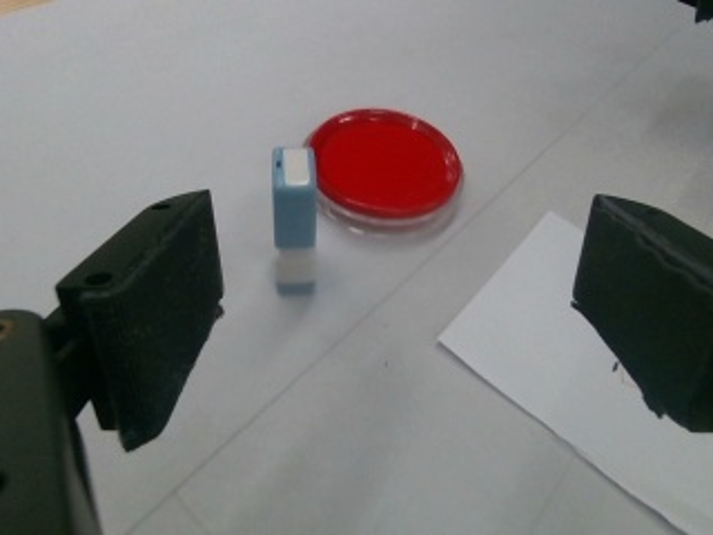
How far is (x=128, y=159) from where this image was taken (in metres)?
0.23

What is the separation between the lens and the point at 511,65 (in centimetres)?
33.0

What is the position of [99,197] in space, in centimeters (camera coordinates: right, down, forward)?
(-11.5, -3.1, 21.8)

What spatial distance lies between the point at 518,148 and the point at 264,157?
0.469ft

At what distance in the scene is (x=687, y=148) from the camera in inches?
11.64

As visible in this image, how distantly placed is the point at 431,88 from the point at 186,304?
0.26 metres

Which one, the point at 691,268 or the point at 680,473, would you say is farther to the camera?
the point at 680,473

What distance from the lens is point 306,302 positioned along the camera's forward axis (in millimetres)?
197

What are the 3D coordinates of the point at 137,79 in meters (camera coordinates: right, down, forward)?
(-0.123, -0.106, 0.272)

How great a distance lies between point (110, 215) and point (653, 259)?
0.21 metres

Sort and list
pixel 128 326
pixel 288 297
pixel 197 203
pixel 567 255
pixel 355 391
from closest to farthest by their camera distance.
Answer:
pixel 128 326
pixel 197 203
pixel 355 391
pixel 288 297
pixel 567 255

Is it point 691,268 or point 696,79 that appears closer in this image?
point 691,268

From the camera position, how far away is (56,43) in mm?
282

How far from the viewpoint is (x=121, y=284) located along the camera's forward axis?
0.235ft

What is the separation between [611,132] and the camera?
0.30 meters

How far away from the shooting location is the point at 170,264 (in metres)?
0.09

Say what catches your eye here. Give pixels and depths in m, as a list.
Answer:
- red ink dish [386, 166]: 0.234 m
- small blue stamp [295, 210]: 0.163 m

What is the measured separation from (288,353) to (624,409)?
131mm
